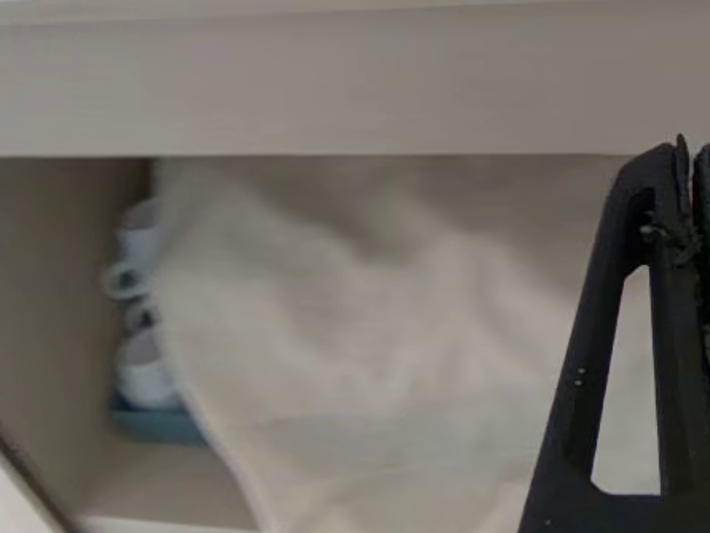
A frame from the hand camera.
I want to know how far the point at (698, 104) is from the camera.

From where the picture was taken, the point at (698, 104) is about 46.7 centimetres away.

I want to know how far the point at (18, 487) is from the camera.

From where the picture was taken, the point at (18, 487) is about 95.3 centimetres away.

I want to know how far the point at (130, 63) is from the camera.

From where the picture was taken, the point at (130, 63) is about 58.4 centimetres away.

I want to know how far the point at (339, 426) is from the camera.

From where the picture was taken, the point at (339, 426) is about 88.0 centimetres away.

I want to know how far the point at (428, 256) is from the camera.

From where the picture was taken, the point at (428, 256) is about 79.7 centimetres away.

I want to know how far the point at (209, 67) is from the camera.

From where the picture was taken, the point at (209, 67) is about 56.5 centimetres away.

